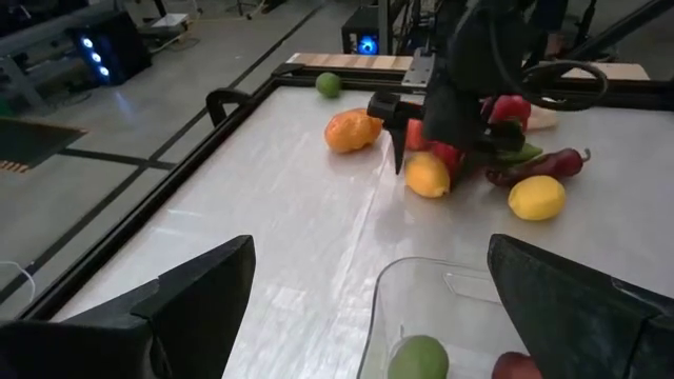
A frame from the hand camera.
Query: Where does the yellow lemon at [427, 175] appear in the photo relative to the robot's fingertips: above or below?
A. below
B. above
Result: B.
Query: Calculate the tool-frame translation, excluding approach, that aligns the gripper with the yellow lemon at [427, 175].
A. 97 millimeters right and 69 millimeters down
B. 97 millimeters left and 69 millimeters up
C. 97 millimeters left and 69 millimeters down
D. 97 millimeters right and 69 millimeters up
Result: A.
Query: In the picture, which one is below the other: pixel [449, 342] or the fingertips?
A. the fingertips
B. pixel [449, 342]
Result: B.
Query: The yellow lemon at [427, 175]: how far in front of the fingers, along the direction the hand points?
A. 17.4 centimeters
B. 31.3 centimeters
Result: B.
